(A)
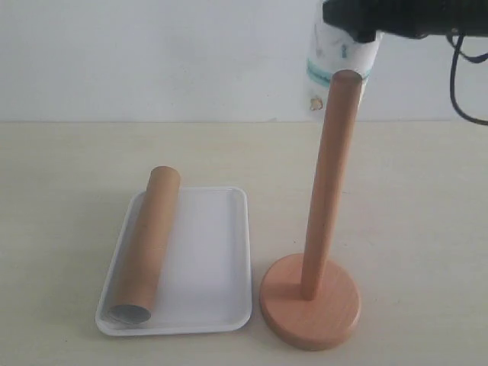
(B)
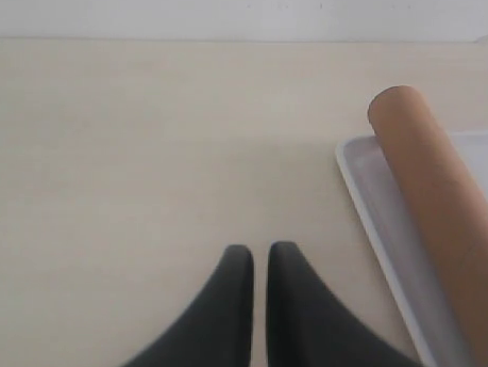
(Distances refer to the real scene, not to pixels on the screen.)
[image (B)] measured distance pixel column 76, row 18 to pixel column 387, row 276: 48.7 centimetres.
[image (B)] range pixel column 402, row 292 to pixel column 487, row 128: 24.5 centimetres.
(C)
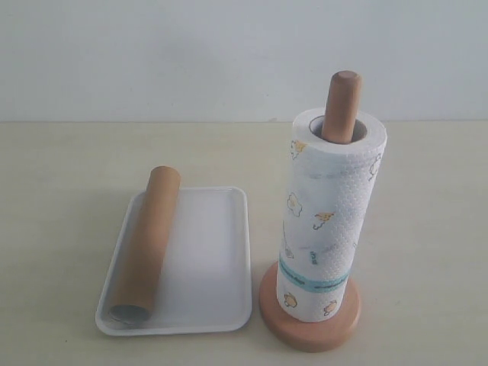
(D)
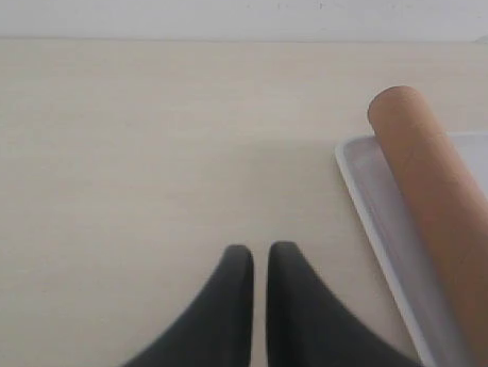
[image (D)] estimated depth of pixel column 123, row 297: 33.8 centimetres.
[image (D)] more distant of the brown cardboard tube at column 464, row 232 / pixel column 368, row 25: Pixel column 368, row 25.
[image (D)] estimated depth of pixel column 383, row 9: 64.1 centimetres.
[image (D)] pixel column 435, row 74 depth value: 59.7 centimetres.
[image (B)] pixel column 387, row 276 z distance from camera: 35.1 centimetres.
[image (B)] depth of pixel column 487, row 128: 50.5 centimetres.
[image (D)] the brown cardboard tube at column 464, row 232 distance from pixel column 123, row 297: 21.6 centimetres.
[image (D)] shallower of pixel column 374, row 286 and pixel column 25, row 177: Pixel column 374, row 286.
